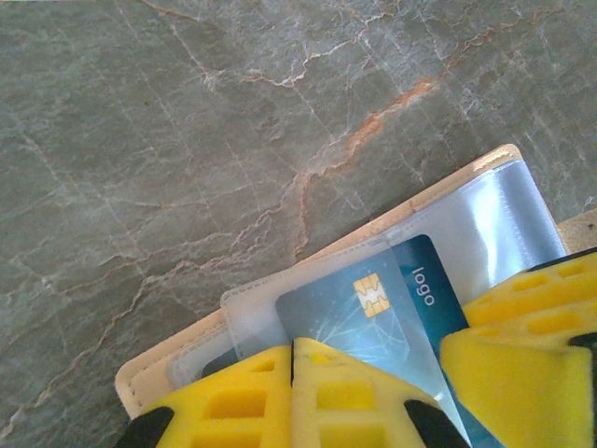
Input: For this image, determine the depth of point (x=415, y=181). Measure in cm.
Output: 13.3
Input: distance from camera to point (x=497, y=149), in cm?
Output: 15.0
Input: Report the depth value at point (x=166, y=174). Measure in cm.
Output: 10.1
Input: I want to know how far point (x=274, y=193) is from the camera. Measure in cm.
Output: 11.2
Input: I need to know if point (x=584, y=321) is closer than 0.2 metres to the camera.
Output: yep
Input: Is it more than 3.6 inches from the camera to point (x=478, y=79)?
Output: yep
